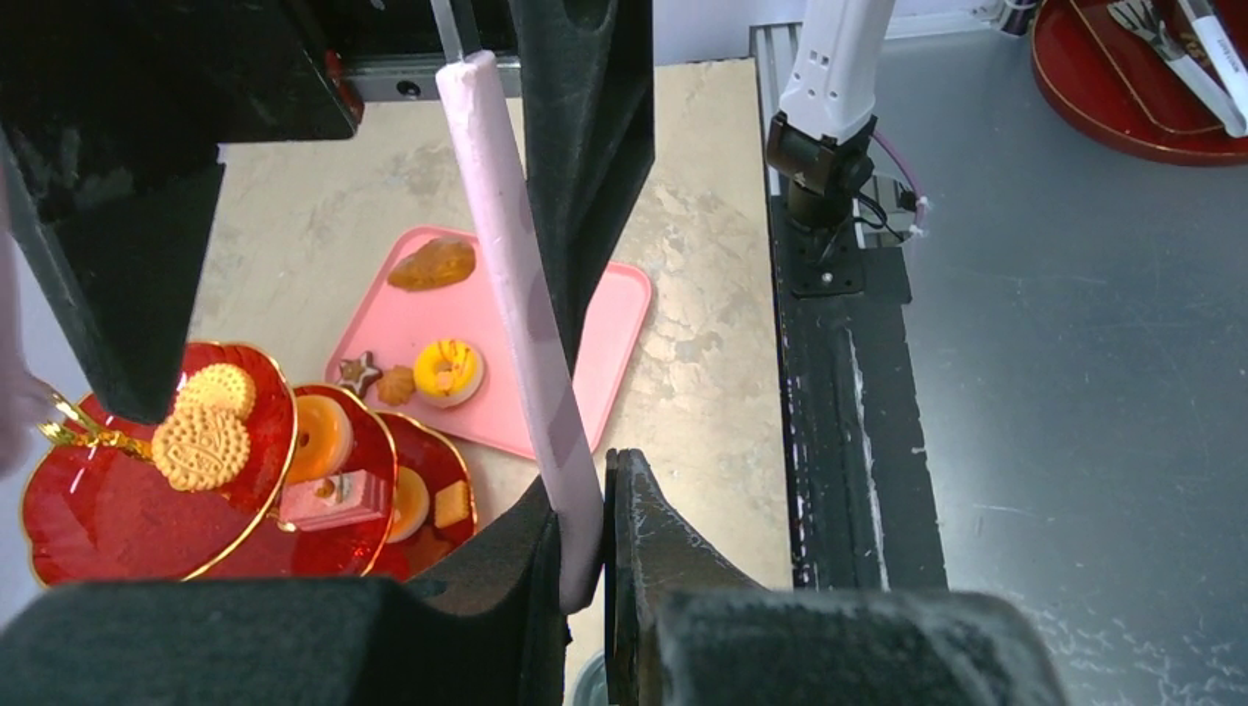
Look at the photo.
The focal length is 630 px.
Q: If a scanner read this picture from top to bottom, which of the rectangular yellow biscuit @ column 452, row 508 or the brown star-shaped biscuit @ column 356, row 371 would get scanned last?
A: The rectangular yellow biscuit.
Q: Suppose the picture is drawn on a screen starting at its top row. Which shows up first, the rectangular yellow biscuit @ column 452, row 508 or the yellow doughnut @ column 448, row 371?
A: The yellow doughnut.
